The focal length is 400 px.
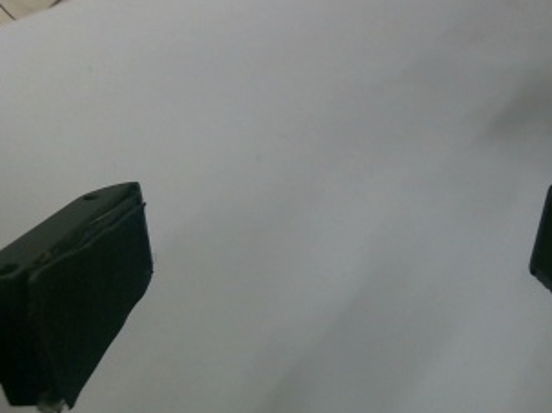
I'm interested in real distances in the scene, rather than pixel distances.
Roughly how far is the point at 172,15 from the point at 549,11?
1.081ft

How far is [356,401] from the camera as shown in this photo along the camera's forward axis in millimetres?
150

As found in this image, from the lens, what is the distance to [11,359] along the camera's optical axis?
64 mm

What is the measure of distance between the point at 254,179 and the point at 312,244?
0.06 metres

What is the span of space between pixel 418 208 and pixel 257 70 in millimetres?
165

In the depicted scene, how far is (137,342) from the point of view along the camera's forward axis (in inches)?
6.93

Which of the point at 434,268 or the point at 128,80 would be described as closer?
the point at 434,268

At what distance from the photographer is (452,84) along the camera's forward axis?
0.27m

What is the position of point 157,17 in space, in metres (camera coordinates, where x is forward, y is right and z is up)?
(0.364, -0.105, 0.169)

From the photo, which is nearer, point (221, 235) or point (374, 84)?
point (221, 235)

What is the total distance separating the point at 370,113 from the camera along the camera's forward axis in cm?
25.6

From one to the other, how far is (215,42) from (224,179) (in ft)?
0.50

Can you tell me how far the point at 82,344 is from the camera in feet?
0.23

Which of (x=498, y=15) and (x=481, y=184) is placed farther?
(x=498, y=15)

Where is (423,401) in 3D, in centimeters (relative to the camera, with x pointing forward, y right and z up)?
(14.8, 5.7, -7.6)

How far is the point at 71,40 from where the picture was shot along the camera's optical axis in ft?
1.15

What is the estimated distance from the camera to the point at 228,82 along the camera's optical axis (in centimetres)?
29.1

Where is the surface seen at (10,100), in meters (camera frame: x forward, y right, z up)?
(0.302, -0.189, 0.076)

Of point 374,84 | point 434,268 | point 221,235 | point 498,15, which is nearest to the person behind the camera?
point 434,268

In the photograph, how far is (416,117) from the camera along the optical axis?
0.819ft

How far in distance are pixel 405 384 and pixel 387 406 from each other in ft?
0.04

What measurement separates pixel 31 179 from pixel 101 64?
0.12 metres

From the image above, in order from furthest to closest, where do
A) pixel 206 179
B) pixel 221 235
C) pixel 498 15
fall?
pixel 498 15
pixel 206 179
pixel 221 235
